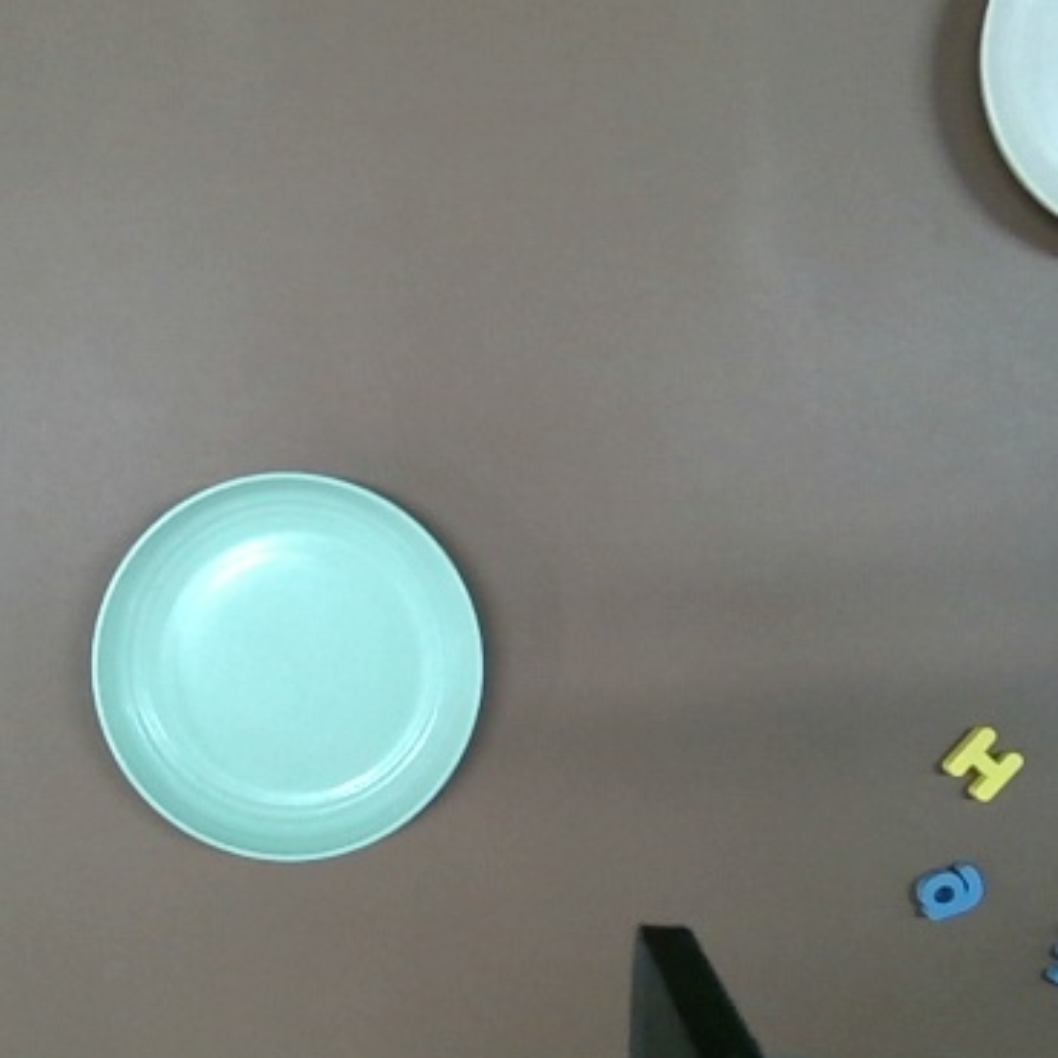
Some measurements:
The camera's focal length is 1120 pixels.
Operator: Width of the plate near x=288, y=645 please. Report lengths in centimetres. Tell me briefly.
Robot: 19.9 centimeters
